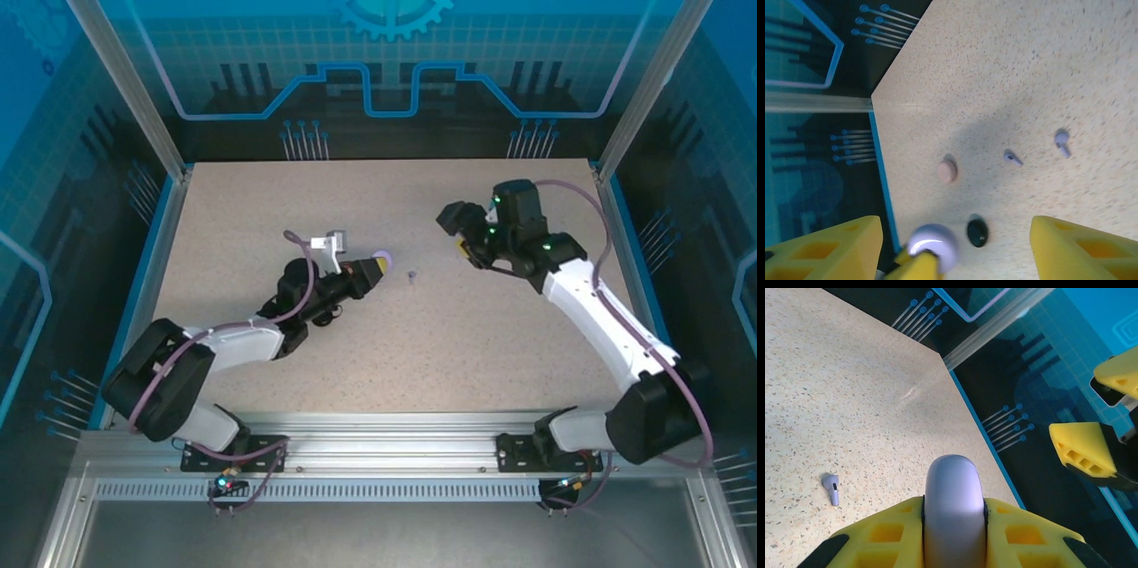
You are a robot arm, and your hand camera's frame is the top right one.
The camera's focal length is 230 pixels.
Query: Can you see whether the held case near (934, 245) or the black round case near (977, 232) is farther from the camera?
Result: The black round case is deeper.
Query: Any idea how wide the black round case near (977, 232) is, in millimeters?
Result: Looks like 41 millimeters.
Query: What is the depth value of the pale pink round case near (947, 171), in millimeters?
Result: Estimated at 462 millimeters.
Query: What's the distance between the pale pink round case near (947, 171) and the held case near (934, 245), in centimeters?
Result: Somewhere around 26.3 centimeters.
